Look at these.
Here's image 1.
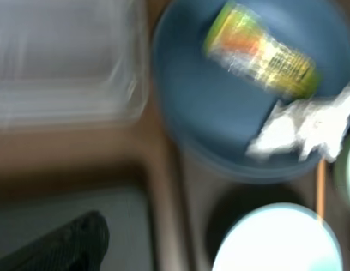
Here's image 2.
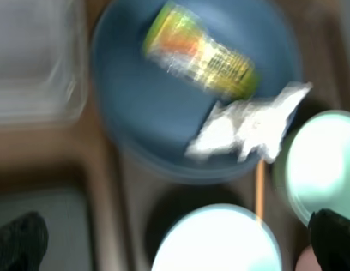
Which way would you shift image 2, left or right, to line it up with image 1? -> Right
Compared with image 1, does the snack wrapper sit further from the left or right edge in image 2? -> Right
